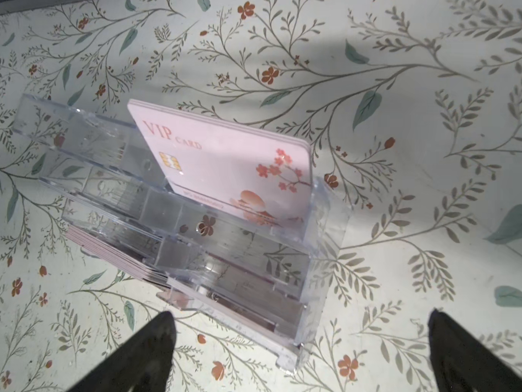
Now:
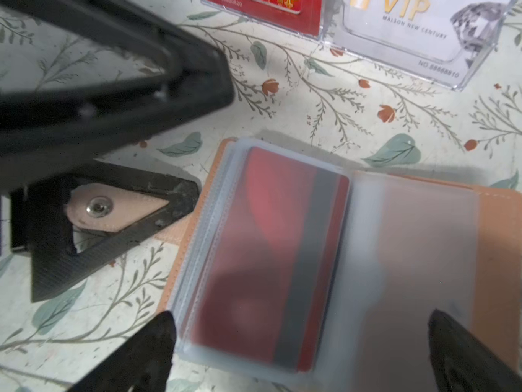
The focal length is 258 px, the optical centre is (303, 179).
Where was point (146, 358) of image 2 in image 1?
on the gripper
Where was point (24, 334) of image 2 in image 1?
out of view
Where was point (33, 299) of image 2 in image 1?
out of view
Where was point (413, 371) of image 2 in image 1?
out of view
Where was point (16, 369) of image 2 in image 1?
out of view
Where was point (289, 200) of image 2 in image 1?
out of view
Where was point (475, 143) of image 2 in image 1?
out of view
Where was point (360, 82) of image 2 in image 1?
[199, 337]
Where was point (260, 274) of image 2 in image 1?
out of view
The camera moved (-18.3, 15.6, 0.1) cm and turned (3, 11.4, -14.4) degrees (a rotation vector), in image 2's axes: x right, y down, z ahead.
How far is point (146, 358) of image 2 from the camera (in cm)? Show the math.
In image 1: it moves with the camera, so can't triangulate
Estimated depth: about 7.5 cm
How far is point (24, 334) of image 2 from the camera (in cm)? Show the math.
In image 1: out of view, so can't triangulate
Estimated depth: about 13.6 cm
